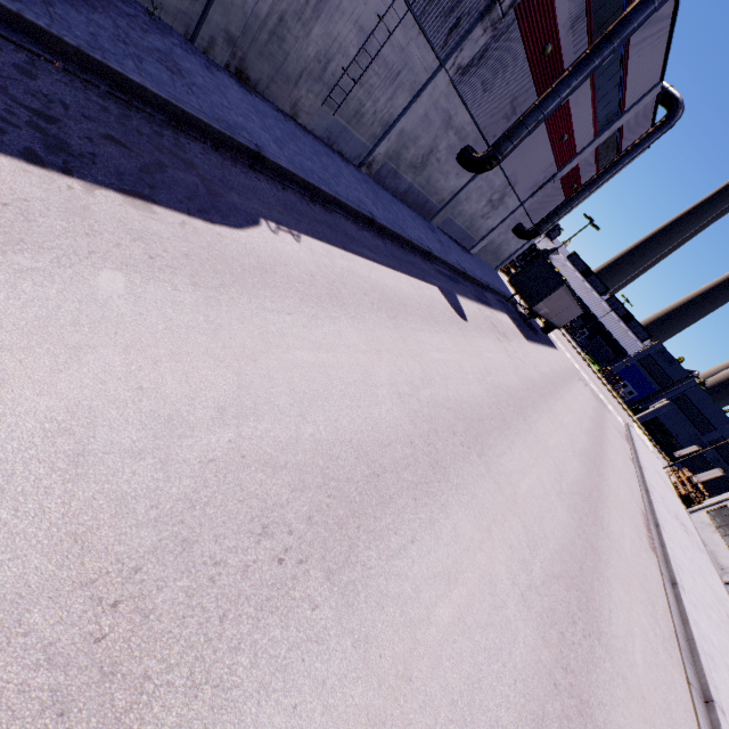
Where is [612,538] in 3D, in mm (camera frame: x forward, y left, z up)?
(11016, -7487, -5250)

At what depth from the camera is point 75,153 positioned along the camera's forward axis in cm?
458

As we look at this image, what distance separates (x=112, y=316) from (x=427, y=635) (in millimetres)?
4683

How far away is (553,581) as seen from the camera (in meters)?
6.73

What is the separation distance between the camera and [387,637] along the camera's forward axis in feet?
11.9

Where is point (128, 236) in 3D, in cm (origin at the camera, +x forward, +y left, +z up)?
(436, 283, 153)

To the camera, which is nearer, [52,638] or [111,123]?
[52,638]

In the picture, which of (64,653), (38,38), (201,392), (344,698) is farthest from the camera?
(38,38)

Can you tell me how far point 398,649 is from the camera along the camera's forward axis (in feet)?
11.8

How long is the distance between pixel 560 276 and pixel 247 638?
26.4m

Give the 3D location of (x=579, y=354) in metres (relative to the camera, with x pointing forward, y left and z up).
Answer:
(57.06, -33.61, 1.52)

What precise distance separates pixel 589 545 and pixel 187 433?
1020 cm

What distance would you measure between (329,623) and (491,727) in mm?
2299

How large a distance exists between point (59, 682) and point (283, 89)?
49.2ft

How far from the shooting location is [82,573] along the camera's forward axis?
2.33 metres

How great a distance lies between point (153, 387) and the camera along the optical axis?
135 inches

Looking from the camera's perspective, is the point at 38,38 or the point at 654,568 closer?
the point at 38,38

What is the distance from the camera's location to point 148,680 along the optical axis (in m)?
2.26

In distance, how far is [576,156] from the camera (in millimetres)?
25531

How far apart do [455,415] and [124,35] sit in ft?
33.2

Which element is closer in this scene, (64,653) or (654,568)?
(64,653)

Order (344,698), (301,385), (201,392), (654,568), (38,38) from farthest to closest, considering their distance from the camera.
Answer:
(654,568) → (38,38) → (301,385) → (201,392) → (344,698)

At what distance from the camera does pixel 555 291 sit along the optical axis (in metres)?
24.2
